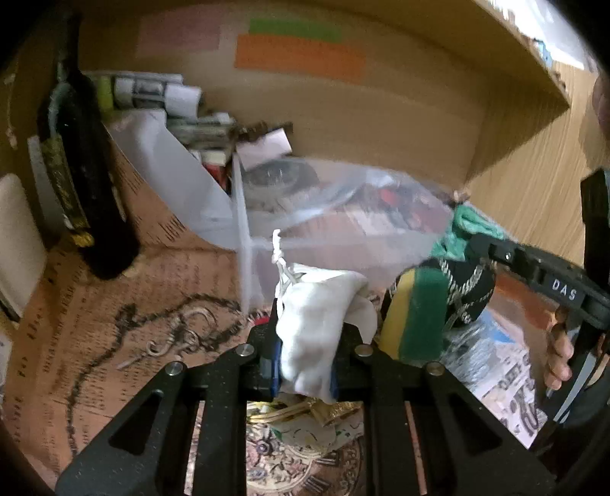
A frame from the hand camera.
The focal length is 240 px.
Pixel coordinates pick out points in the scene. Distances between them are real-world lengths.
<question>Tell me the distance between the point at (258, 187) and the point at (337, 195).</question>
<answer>13.1cm</answer>
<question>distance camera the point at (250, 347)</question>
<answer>8.1cm</answer>
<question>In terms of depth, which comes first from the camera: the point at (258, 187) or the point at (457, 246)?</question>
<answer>The point at (457, 246)</answer>
